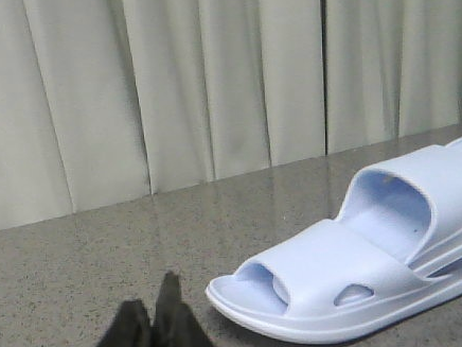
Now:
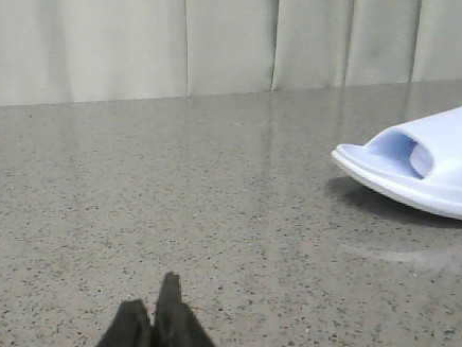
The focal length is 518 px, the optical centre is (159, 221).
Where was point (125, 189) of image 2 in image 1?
out of view
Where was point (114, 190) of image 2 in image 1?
out of view
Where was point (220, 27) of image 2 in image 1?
[93, 147]
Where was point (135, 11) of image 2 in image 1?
[7, 145]
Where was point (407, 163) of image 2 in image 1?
[272, 285]
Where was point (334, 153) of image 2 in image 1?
[207, 291]
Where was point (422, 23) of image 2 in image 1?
[270, 117]
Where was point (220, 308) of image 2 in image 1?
out of view
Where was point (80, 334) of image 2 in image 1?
out of view
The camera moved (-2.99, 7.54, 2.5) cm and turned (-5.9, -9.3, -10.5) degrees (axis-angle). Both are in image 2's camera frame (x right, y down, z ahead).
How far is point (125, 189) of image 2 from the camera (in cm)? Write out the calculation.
In image 1: out of view, so can't triangulate
Depth ≈ 42.4 cm
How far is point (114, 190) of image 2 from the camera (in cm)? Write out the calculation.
In image 1: out of view, so can't triangulate
Depth ≈ 42.2 cm
